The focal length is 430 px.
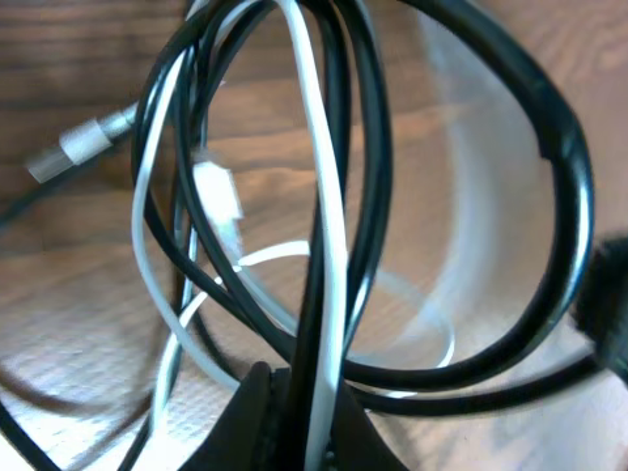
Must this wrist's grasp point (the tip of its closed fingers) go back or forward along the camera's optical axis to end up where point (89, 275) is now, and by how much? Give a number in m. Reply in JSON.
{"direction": "forward", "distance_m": 0.051}

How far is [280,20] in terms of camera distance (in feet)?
0.66

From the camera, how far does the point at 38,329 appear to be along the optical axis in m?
0.14

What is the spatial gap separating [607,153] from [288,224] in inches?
15.68

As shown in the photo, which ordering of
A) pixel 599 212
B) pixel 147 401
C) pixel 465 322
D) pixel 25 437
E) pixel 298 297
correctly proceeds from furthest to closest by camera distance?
pixel 599 212 > pixel 465 322 > pixel 298 297 > pixel 147 401 > pixel 25 437

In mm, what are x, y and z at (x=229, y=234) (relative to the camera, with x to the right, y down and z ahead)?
(-36, 0, 179)

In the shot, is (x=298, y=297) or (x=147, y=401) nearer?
(x=147, y=401)

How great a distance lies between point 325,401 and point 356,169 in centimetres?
16.8

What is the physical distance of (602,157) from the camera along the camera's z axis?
42.9 cm

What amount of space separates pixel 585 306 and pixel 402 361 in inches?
7.17

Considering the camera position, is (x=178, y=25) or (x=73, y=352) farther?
(x=178, y=25)

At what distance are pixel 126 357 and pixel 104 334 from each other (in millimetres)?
12

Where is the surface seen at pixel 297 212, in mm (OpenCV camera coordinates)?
(-8, -11, 202)

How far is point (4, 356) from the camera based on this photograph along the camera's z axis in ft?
0.43

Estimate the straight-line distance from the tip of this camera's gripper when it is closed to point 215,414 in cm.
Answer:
9.5

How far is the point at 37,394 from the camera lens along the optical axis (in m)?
0.14

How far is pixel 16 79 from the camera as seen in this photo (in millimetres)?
135

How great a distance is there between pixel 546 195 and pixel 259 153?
0.27 meters

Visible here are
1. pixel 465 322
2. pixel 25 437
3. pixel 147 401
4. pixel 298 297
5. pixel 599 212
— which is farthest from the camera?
pixel 599 212

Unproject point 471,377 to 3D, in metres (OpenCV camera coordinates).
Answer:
(0.033, 0.029, 0.089)

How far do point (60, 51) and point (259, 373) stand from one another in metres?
0.13

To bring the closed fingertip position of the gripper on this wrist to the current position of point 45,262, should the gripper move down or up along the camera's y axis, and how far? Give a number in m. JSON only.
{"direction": "up", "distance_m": 0.025}

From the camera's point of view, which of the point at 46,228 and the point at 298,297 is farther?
the point at 298,297

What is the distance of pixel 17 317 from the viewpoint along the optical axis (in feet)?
0.44

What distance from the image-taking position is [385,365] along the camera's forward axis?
0.23 meters

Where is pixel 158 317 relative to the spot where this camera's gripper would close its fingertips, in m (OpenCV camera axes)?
(-0.055, -0.002, 0.066)

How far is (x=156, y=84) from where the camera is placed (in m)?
0.12
